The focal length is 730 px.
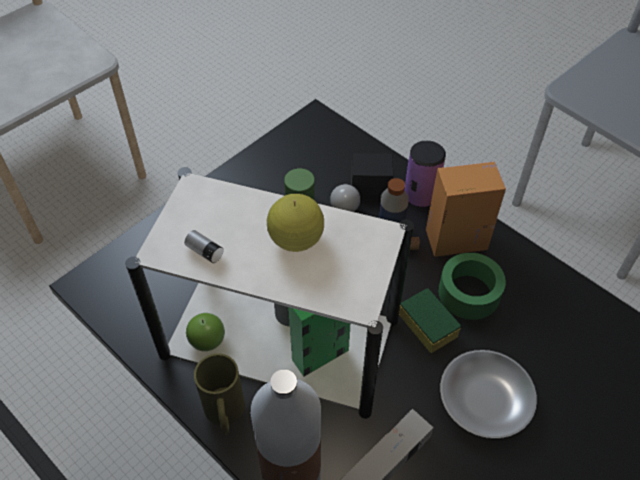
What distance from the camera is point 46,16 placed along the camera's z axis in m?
2.135

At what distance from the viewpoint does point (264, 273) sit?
1000 millimetres

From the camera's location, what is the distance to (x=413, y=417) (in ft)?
3.659

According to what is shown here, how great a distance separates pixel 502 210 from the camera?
7.512 feet

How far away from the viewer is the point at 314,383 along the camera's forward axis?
3.881 ft

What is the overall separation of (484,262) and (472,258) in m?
0.022

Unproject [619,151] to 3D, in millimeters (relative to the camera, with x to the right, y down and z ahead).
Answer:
(1000, -295, 2444)

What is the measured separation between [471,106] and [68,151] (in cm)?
138.9

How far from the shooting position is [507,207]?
7.536 feet

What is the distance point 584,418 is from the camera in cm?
115.5

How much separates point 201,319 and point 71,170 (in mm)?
1399

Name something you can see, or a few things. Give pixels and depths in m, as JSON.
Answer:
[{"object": "bowl", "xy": [488, 394], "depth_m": 1.175}, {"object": "can", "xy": [423, 171], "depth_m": 1.334}]

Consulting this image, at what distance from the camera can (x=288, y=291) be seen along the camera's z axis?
982 millimetres

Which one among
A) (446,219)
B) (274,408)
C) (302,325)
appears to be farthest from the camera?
(446,219)

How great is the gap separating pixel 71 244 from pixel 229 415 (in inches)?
49.97

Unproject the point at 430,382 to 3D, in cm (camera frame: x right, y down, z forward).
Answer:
(18.0, 23.2, 119.2)

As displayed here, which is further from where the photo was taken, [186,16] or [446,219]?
[186,16]

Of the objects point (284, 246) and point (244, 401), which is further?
point (244, 401)
